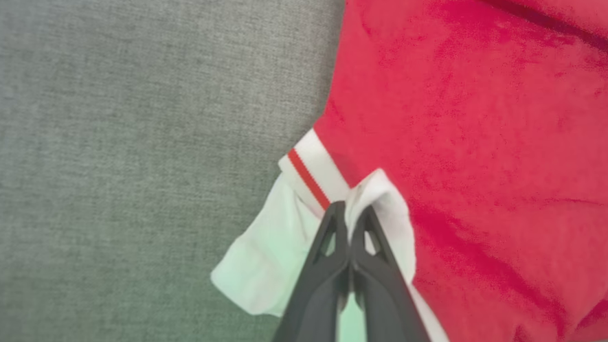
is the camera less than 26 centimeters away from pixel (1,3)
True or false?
True
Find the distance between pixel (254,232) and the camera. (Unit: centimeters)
Its depth is about 13.1 centimeters.
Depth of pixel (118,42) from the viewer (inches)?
Roughly 5.1 inches.
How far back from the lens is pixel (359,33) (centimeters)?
Roughly 14.2 centimeters.
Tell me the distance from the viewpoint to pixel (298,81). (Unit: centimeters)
Approximately 14.0 centimeters.
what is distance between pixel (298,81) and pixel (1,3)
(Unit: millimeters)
The distance is about 105 millimeters.
